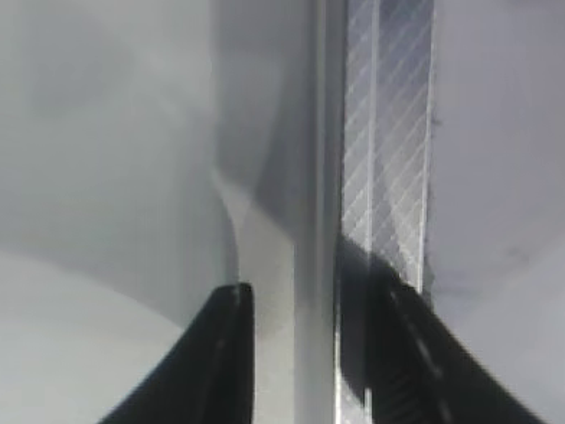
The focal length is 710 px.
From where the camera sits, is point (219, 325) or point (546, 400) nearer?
point (219, 325)

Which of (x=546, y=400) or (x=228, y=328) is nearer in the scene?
(x=228, y=328)

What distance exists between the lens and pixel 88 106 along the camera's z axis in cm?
10.8

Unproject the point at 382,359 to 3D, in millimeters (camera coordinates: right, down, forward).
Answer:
(15, 22, 109)

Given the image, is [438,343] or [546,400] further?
[546,400]

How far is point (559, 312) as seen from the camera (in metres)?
0.123

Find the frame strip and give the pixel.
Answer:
(392, 118)

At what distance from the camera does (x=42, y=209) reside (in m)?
0.113

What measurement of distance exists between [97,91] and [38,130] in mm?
11

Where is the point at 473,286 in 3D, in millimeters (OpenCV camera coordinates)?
(33, 13, 122)

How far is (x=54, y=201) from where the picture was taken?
11.3cm

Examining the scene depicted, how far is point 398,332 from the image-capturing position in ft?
0.335

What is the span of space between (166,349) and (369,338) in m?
0.035

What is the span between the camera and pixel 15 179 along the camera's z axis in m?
0.111

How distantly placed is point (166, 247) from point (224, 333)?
2.5 centimetres

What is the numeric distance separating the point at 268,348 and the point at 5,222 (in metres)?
0.047

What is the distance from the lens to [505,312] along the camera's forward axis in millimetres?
122

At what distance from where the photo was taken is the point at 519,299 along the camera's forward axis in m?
0.122
